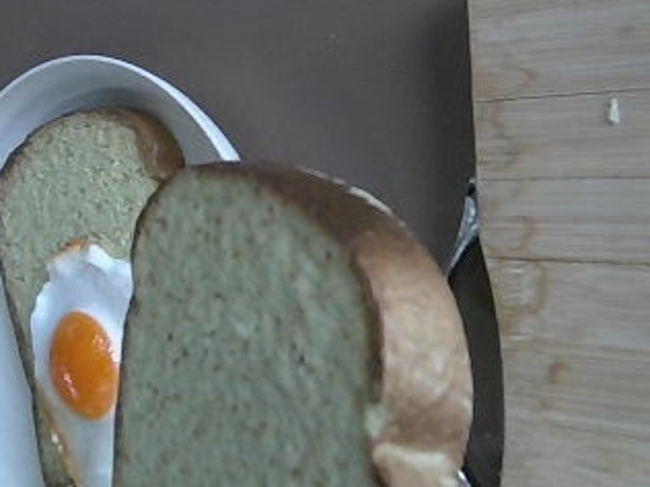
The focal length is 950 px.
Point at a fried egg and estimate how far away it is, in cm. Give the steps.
Pixel: (77, 321)
Edge pixels: (65, 469), (87, 242)
Apparent size = √((87 − 65)² + (469 − 242)²) = 228 px
Real size ≈ 9.0 cm
Depth = focal length × real size ÷ apparent size = 950 × 9.0 ÷ 228 = 37.5 cm
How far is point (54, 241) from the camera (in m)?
0.385
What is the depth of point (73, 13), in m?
0.409
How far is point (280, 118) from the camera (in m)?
0.341
